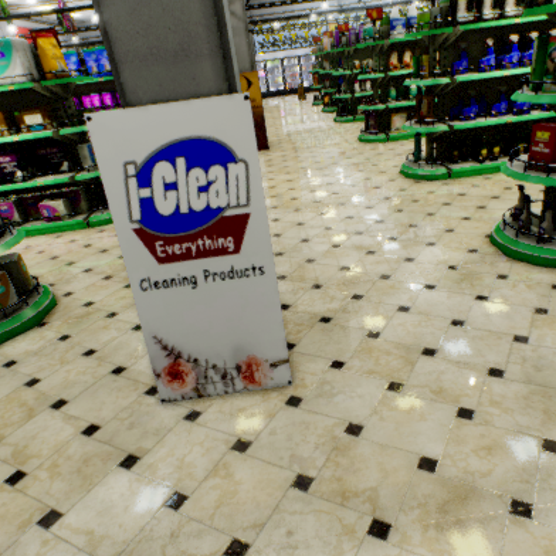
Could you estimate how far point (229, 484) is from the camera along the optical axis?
7.21ft

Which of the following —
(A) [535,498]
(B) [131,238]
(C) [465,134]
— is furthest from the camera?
(C) [465,134]

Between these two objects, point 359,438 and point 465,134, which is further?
point 465,134

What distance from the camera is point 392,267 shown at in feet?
14.1

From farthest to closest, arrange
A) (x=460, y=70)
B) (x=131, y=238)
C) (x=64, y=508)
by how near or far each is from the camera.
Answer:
(x=460, y=70), (x=131, y=238), (x=64, y=508)

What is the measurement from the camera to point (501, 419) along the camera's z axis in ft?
7.62

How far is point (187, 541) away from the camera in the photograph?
1.94 meters

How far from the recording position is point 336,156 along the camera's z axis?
31.4 feet

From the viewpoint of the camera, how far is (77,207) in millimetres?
7196

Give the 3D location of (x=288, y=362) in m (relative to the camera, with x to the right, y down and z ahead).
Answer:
(0.07, 0.54, 2.82)

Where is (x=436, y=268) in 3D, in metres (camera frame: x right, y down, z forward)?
(1.46, -0.07, 4.13)

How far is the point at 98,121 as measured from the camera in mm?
2496

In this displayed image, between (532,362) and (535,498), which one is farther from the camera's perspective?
(532,362)

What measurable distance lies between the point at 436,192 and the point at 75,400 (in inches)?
207

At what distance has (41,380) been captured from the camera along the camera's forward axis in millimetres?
3340

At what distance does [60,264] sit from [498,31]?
6689mm

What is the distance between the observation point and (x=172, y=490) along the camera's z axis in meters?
2.22

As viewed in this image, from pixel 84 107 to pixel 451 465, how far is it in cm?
1060

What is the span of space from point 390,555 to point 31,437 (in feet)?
7.29

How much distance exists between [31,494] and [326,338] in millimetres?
2037

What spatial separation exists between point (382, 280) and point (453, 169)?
356cm

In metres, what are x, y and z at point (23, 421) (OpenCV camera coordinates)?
(-1.63, 0.94, 2.92)

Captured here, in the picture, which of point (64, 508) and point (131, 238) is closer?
point (64, 508)
